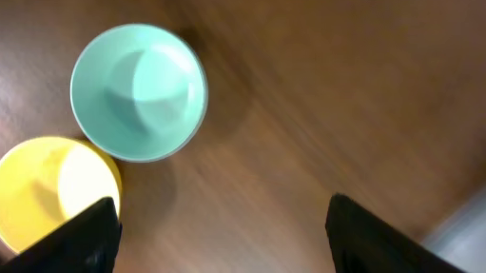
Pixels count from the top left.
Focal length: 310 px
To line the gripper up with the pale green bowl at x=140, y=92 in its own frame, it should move 8.9 cm left and 6.0 cm down.
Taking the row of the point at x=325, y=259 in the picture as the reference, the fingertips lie above it.
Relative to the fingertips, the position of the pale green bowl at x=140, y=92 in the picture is higher.
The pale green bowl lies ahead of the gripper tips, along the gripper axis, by 22.2 cm.
